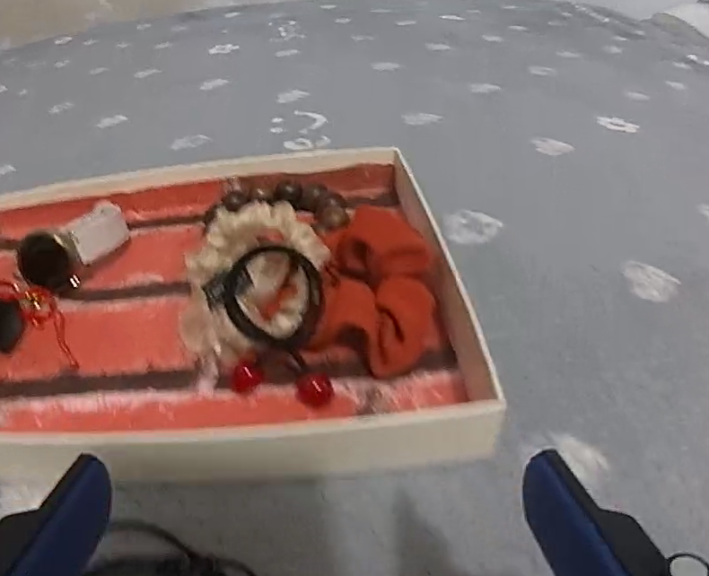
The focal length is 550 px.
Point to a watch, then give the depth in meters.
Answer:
(62, 253), 0.294 meters

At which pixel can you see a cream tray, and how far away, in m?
(169, 435), 0.186 m

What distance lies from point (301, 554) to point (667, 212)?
35.9 cm

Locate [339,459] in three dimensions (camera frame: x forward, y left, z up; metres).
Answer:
(0.199, 0.005, -0.064)

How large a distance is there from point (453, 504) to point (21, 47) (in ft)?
4.864

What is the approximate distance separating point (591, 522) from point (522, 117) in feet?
1.674

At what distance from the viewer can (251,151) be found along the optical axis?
0.479 meters

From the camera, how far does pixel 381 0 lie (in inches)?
46.35

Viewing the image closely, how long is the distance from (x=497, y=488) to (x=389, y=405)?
6.1 centimetres

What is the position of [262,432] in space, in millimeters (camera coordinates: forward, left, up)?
(188, 32, -51)

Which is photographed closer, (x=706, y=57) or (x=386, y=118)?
(x=386, y=118)

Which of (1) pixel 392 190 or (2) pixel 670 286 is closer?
(2) pixel 670 286

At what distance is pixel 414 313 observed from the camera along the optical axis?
25.5cm

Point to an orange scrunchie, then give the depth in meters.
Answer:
[385, 284], 0.260 meters

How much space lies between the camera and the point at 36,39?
3.894 feet

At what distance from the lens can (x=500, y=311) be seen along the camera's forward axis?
286 millimetres

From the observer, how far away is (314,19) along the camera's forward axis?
995 millimetres

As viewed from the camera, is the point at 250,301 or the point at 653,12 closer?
the point at 250,301

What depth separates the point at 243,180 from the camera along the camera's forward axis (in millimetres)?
381

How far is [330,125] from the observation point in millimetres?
521
